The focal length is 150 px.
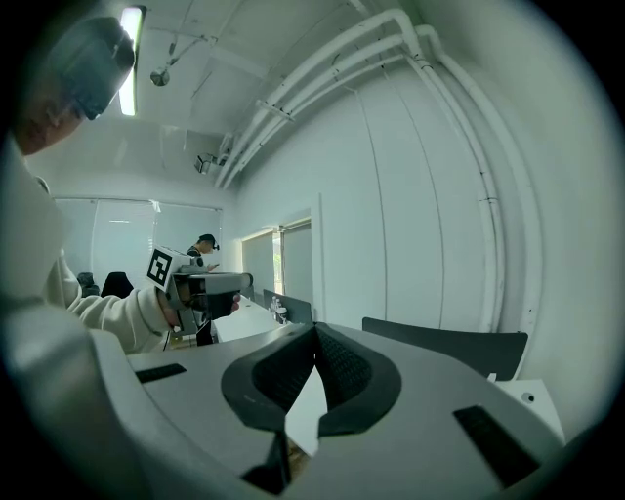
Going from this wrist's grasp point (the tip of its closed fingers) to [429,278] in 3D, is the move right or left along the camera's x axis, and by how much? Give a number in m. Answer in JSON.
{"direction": "right", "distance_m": 0.799}

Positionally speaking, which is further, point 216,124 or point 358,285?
point 216,124

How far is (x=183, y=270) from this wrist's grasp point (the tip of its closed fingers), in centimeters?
24.9

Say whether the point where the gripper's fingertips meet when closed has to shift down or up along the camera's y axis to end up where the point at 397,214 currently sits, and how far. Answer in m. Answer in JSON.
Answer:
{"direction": "up", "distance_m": 0.312}

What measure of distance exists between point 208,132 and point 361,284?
3996 mm

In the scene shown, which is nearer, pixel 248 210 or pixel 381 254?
pixel 381 254

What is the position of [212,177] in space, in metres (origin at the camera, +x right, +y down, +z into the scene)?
(-2.243, -1.588, 2.730)

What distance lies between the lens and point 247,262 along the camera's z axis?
272.9cm

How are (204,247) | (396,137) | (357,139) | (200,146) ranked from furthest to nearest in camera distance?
(200,146) > (204,247) > (357,139) > (396,137)

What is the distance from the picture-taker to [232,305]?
0.267 m

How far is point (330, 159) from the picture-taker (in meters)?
1.486

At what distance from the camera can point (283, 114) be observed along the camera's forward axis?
1.657 metres

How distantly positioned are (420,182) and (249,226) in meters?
2.517

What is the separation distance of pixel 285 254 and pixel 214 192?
2.324 metres

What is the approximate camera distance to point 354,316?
3.818 feet

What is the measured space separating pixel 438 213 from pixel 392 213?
344 millimetres

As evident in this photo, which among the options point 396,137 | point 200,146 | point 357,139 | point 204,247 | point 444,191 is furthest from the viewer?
point 200,146

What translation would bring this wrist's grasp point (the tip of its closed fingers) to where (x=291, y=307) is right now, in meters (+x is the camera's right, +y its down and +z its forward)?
(-0.222, 0.577, 1.398)

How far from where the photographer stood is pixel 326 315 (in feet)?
4.373

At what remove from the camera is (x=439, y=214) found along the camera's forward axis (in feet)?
2.711

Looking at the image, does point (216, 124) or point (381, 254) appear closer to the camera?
point (381, 254)

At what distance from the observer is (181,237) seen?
2.371m

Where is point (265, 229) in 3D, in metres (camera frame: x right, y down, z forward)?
(-0.748, -0.287, 2.235)

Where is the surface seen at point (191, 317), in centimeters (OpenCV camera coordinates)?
(-21.7, 12.5, 20.6)

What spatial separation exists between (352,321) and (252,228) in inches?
83.37

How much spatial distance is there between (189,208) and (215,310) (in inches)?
133.04

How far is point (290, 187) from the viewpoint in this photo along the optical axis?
187.0cm
